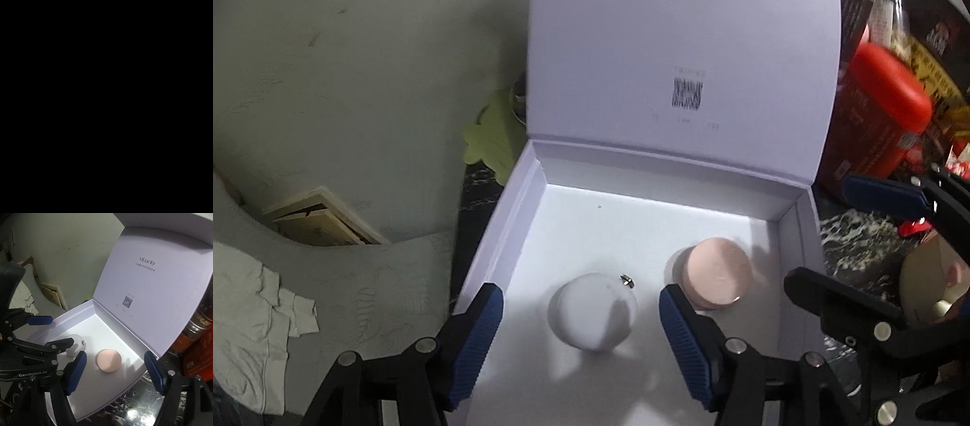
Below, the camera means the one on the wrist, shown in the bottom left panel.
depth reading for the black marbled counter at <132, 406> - 15.5 centimetres
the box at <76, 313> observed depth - 26.4 centimetres
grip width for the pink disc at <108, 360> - 5.3 centimetres
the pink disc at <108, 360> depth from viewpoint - 19.7 centimetres
